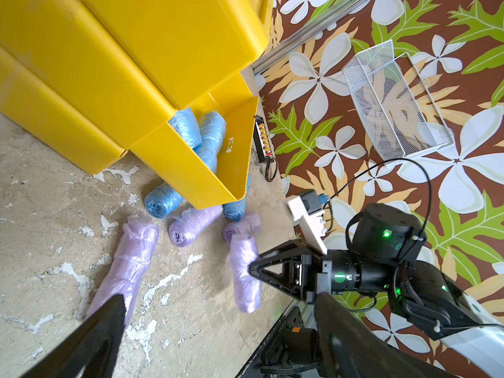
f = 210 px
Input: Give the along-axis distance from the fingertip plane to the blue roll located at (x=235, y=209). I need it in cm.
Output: 28
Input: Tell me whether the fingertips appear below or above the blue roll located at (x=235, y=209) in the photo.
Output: below
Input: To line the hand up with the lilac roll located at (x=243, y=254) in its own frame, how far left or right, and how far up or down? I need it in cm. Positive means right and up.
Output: (3, -14)
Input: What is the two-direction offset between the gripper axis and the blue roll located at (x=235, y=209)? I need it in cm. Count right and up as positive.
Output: (2, -13)
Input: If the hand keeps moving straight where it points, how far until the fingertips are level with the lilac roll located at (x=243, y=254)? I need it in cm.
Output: 18
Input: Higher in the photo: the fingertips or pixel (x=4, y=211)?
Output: pixel (x=4, y=211)
